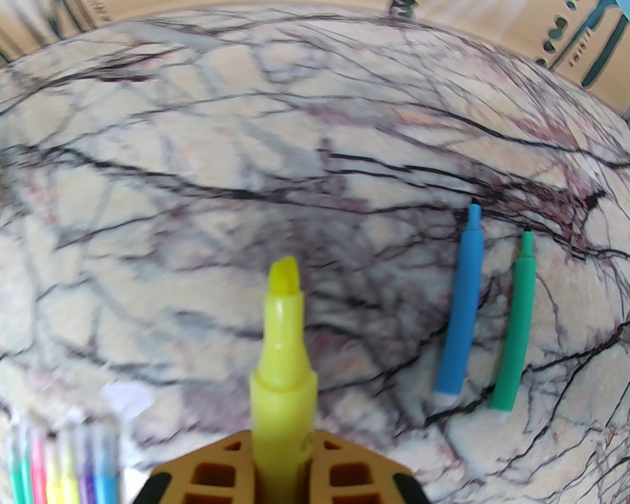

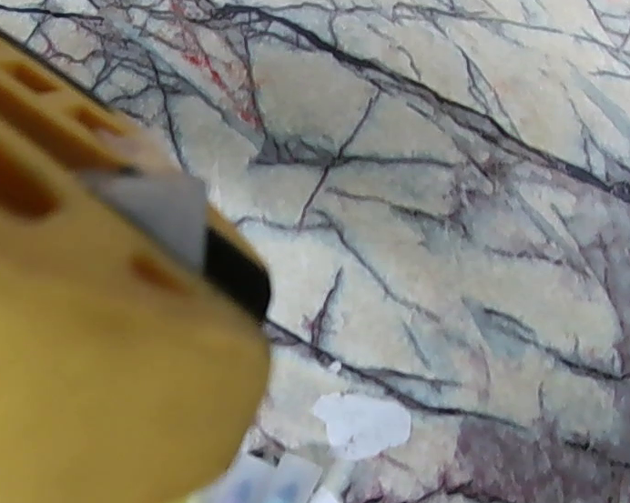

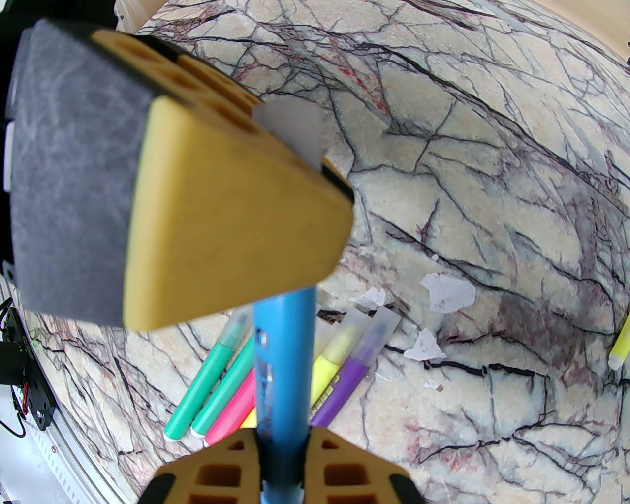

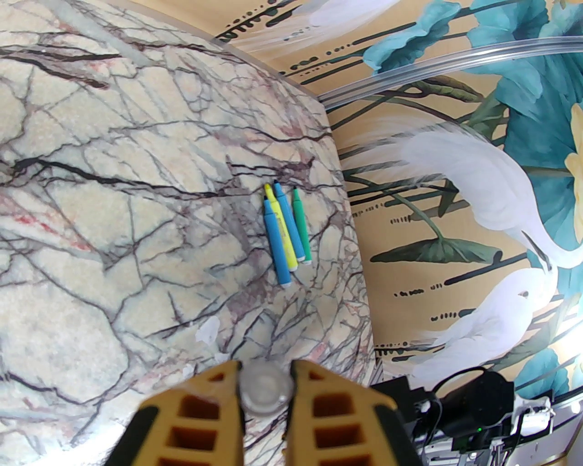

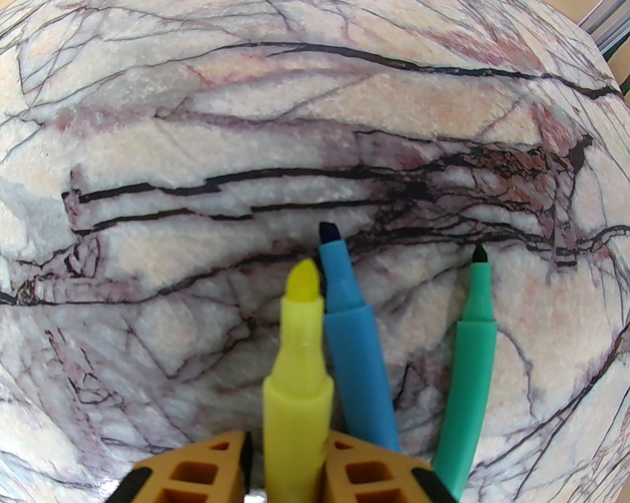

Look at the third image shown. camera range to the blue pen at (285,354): 70 mm
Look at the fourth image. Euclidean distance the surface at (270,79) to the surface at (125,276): 434 mm
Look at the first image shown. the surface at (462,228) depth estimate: 181 mm
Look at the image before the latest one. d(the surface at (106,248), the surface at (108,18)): 245 mm
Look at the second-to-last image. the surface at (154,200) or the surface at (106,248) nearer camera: the surface at (106,248)
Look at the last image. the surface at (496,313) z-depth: 102 mm
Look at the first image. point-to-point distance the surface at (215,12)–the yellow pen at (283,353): 350 mm
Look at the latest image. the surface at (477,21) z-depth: 123 mm
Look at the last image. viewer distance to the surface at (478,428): 83 mm
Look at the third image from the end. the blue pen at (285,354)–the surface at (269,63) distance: 299 mm
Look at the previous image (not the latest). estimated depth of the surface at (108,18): 232 mm
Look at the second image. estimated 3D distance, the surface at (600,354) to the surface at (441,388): 67 mm
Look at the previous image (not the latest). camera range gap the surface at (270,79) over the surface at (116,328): 304 mm
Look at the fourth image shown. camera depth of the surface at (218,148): 350 mm
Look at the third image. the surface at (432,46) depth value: 225 mm
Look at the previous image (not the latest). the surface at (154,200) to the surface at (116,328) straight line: 118 mm
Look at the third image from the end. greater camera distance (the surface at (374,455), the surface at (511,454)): the surface at (511,454)
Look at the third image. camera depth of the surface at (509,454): 140 mm
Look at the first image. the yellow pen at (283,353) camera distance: 72 mm
